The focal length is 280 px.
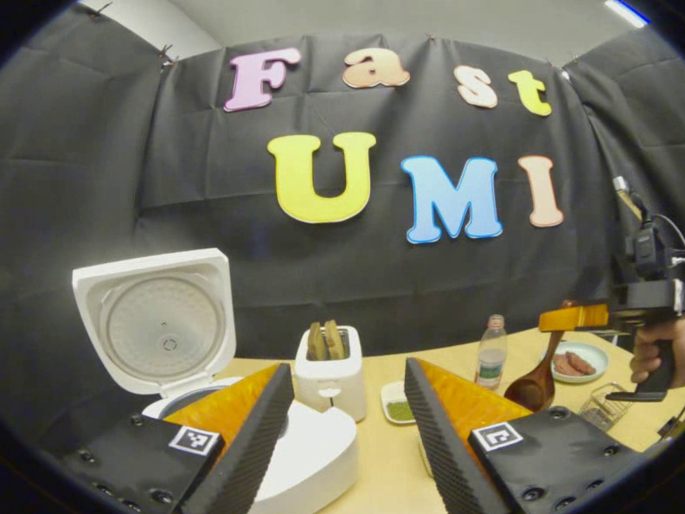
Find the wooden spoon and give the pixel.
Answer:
(537, 380)

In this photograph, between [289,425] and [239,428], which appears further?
[289,425]

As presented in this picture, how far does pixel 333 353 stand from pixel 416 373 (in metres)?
0.476

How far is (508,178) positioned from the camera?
87.6cm

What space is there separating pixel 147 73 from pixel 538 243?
1.862m

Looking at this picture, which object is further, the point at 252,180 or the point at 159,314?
the point at 252,180

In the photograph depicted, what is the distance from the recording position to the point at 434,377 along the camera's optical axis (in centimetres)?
12.0

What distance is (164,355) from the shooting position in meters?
0.371

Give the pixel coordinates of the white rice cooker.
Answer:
(308,459)

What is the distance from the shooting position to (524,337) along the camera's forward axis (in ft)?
2.640

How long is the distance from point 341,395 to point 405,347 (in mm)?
529

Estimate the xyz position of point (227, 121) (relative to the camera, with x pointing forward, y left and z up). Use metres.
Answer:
(0.846, 0.432, 0.567)

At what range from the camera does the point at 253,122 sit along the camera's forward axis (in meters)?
0.852

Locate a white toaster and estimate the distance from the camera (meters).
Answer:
(332, 372), 0.495 meters

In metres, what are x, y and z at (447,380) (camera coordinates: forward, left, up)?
(0.114, -0.050, -0.068)

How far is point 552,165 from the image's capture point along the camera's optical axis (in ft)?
2.815

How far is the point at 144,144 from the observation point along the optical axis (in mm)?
805

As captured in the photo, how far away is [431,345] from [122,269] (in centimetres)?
99.0

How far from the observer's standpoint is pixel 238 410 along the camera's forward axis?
0.305ft

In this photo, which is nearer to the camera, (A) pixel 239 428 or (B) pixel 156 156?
(A) pixel 239 428
